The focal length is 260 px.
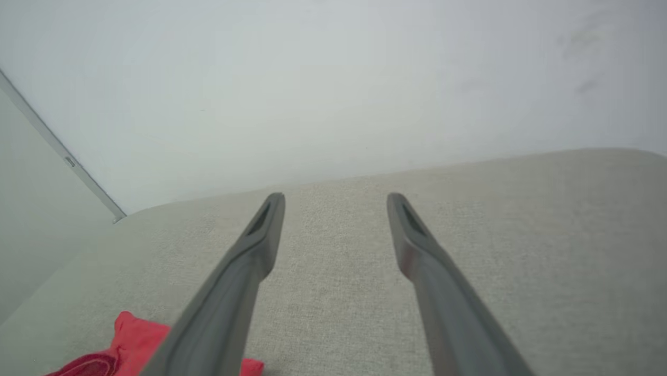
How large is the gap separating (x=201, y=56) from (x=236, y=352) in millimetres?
687

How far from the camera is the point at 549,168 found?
337 mm

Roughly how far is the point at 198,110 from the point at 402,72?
518mm

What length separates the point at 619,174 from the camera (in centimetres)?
29.5

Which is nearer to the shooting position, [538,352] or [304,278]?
[538,352]

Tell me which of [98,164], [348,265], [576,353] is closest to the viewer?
[576,353]

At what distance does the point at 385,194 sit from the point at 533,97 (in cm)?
37.2

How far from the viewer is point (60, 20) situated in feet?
1.998

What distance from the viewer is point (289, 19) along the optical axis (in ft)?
1.650

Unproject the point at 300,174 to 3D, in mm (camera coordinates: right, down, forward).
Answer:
(-90, -39, 712)

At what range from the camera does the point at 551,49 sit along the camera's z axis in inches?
17.14

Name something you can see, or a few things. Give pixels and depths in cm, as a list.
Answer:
- garment [128, 344]: 26.0 cm

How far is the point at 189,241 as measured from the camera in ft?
1.446

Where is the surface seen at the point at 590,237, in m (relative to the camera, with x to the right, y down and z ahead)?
(0.247, 0.048, 0.238)

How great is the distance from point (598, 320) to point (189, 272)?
44.6cm

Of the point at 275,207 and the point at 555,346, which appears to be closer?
the point at 275,207

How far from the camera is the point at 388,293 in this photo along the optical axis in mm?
250

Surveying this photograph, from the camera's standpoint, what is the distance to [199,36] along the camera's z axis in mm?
560
